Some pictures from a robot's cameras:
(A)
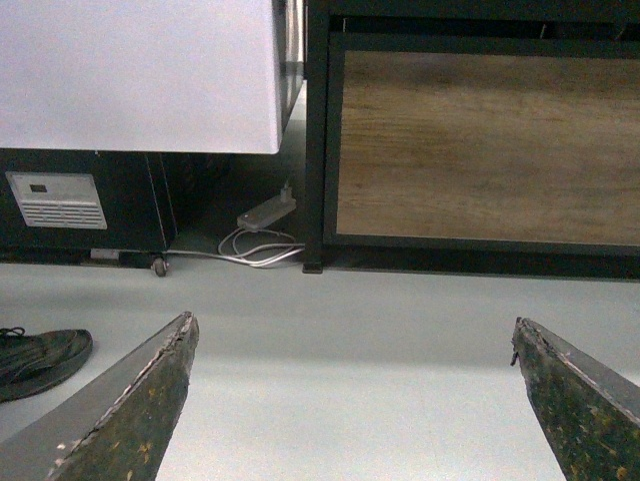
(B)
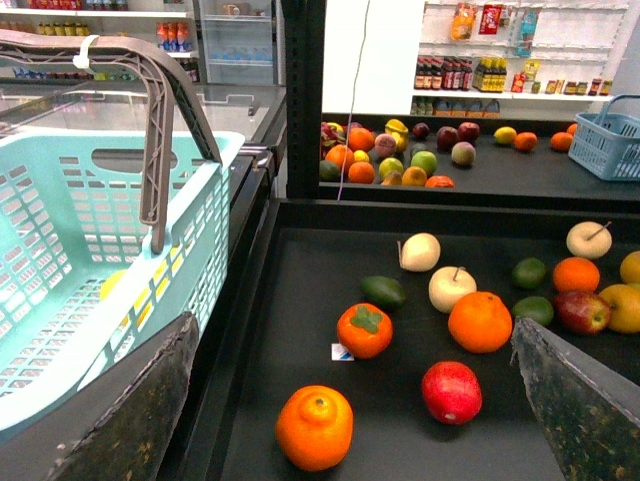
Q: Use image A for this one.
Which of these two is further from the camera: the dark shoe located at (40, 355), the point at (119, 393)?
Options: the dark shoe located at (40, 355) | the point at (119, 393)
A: the dark shoe located at (40, 355)
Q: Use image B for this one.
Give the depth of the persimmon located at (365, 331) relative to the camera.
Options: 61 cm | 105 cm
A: 61 cm
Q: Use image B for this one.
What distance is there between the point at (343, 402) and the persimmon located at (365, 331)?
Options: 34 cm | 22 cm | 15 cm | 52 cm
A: 15 cm
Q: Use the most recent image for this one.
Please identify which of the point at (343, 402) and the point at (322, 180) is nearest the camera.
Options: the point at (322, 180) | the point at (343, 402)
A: the point at (343, 402)
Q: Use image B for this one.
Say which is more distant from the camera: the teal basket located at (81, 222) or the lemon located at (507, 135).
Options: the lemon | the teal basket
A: the lemon
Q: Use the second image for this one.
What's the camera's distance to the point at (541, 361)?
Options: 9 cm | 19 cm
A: 9 cm
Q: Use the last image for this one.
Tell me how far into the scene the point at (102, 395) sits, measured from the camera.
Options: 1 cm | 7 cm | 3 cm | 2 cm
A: 7 cm
